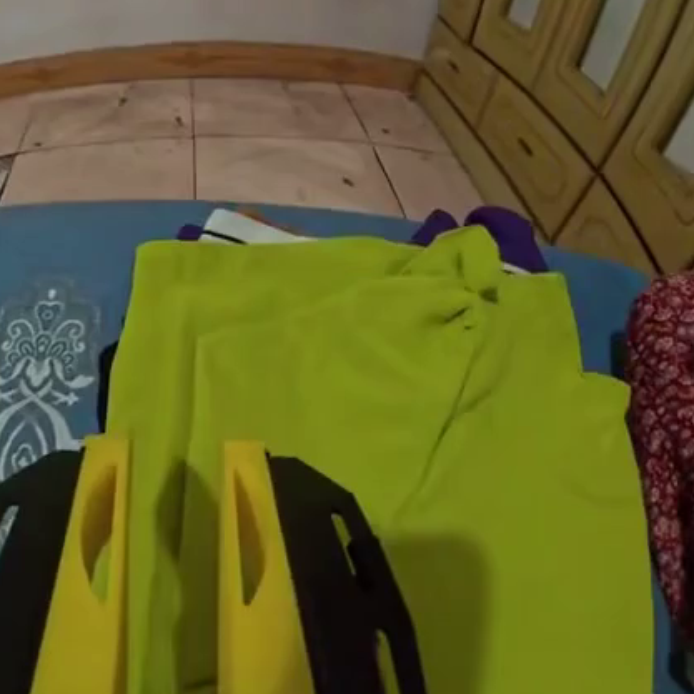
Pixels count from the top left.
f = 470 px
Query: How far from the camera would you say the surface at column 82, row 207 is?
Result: 53.8 cm
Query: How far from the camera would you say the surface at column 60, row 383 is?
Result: 39.3 cm
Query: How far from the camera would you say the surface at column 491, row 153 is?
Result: 190.0 cm
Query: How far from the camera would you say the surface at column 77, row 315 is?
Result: 44.2 cm
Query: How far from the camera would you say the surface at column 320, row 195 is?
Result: 167.7 cm
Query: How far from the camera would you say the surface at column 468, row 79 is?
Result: 196.1 cm
